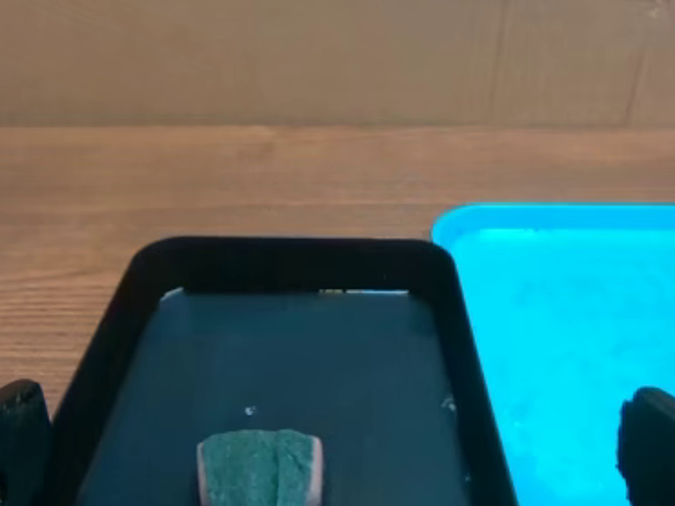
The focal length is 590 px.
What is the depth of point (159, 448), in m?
0.274
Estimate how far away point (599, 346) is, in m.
0.334
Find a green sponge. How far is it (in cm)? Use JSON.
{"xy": [261, 479], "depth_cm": 23.4}
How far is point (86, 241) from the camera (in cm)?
43.0
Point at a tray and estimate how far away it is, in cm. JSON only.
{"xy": [663, 313], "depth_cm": 35.7}
